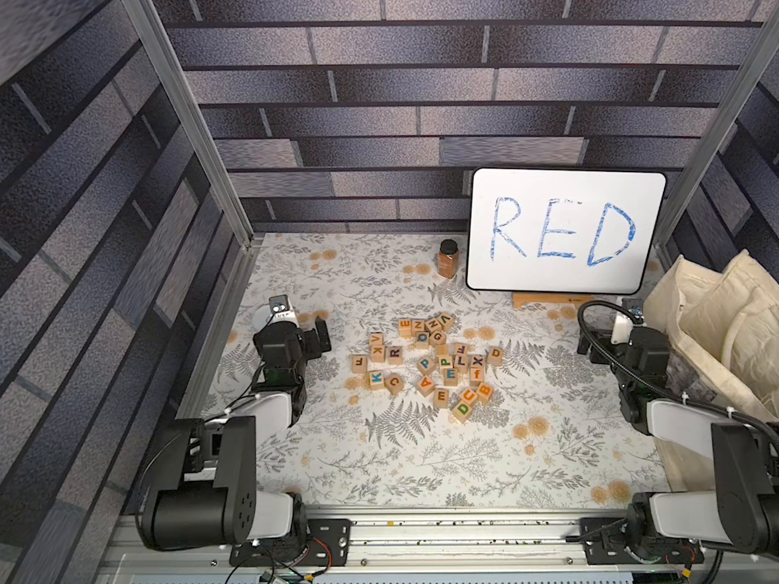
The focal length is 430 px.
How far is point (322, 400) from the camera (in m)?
0.926
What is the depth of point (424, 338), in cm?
99.0
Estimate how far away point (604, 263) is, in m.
1.004
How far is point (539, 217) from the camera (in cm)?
96.9
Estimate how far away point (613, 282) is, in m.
1.015
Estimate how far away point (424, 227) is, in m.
1.271
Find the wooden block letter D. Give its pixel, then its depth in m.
(461, 411), 0.881 m
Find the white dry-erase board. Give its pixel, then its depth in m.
(530, 230), 0.980 m
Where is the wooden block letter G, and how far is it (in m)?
(394, 382), 0.919 m
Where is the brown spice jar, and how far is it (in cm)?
(448, 256), 108.1 cm
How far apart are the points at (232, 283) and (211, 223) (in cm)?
17.8
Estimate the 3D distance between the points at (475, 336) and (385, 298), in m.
0.247
